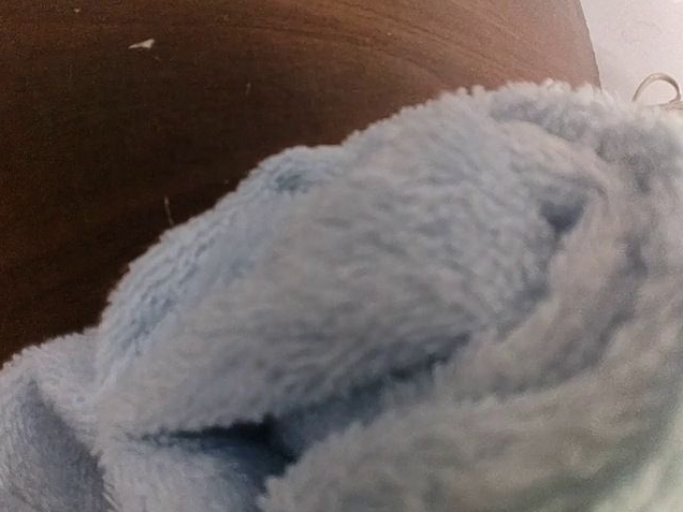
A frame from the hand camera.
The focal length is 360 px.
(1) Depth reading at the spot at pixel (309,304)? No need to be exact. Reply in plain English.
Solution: Its depth is about 5 centimetres.
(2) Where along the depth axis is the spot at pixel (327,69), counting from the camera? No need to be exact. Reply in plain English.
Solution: 9 centimetres.
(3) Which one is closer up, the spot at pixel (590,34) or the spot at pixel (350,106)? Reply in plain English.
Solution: It's the spot at pixel (350,106).
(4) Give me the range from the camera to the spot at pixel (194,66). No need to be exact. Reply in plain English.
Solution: Roughly 7 centimetres.
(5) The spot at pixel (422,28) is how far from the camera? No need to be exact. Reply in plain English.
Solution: Roughly 12 centimetres from the viewpoint.
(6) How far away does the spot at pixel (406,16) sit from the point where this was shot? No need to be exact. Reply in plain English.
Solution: About 11 centimetres.
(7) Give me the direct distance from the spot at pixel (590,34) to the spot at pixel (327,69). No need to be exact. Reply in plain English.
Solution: The distance is about 59 centimetres.
